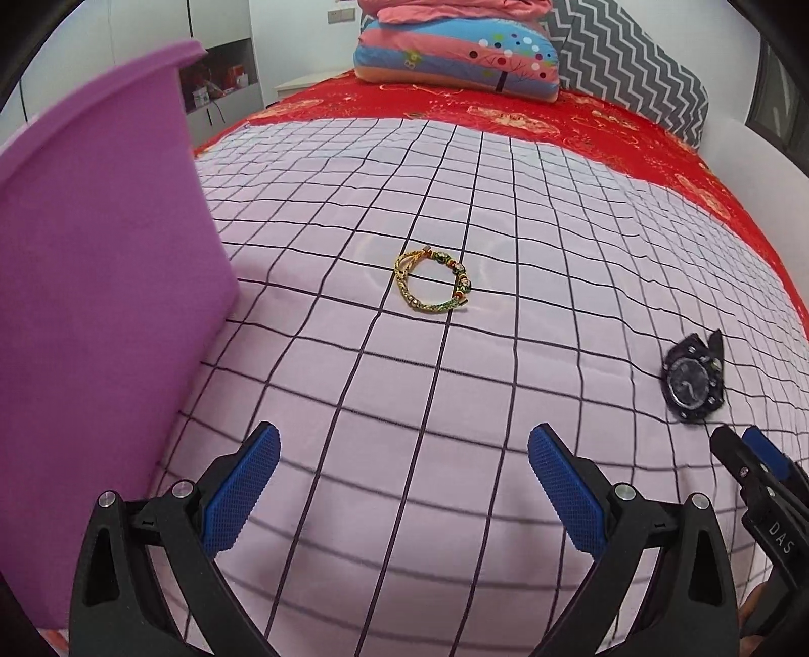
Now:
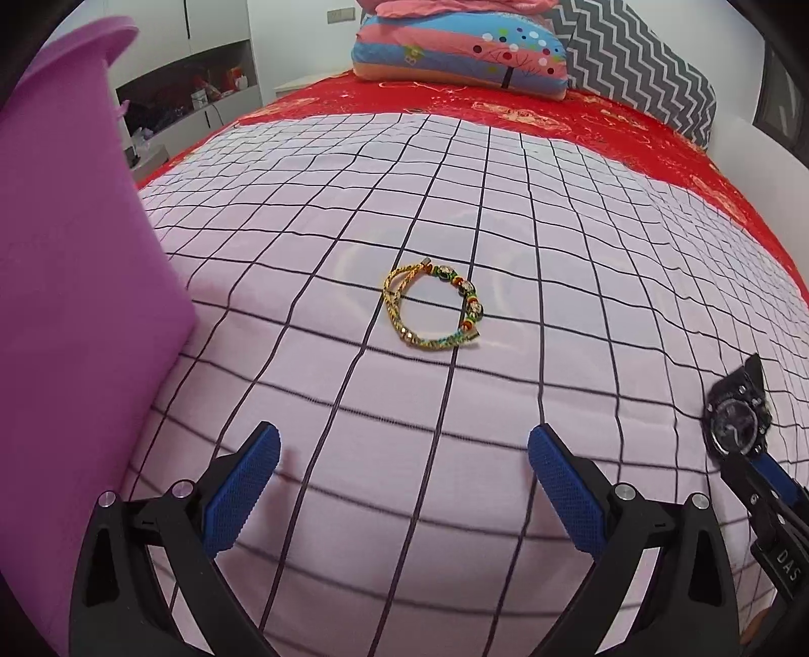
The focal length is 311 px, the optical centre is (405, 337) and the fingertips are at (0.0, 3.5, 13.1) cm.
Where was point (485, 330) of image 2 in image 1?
[473, 299]
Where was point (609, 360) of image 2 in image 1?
[572, 323]
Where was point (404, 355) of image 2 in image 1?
[411, 316]
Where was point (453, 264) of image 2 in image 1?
[448, 250]
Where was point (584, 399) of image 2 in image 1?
[549, 350]
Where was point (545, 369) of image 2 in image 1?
[519, 328]
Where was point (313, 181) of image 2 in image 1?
[329, 181]
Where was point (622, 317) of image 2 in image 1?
[586, 293]
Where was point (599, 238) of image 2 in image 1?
[573, 231]
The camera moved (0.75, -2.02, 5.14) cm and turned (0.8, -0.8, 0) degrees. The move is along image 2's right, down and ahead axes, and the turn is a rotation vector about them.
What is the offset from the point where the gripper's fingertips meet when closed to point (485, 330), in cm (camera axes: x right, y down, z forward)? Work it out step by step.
Match in image 1: (473, 299)
Lens distortion: small
With the camera's turn undone = (473, 299) rotated by (-0.8, 0.8, 0) degrees = (477, 303)
Parallax in y = 303 - 330 = -27 px
Pixels from centre = 303 - 337 = -34 px
Depth = (focal length · move down - pixels from centre · move ahead) / parallax = (311 · (-2.02) - (-34) · 5.14) / (-27) = (-628.22 - (-174.76)) / (-27) = -453.46 / (-27) = 16.8 cm
Right of the camera ≈ 4.5 cm
Down from the camera ≈ -0.4 cm
Offset = (right, down, depth) - fingertips = (4.5, -0.4, 16.8) - (0.0, 3.5, 13.1) = (4.5, -3.9, 3.7) cm
Between the fingers? no
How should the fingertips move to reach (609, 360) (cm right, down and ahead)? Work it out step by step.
Match in image 1: (572, 323)
Lens distortion: too large to triangulate
Depth ≈ 15.1 cm
Right of the camera ≈ 11.8 cm
Down from the camera ≈ 1.3 cm
Offset = (right, down, depth) - fingertips = (11.8, 1.3, 15.1) - (0.0, 3.5, 13.1) = (11.8, -2.2, 2.0) cm
Between the fingers? no
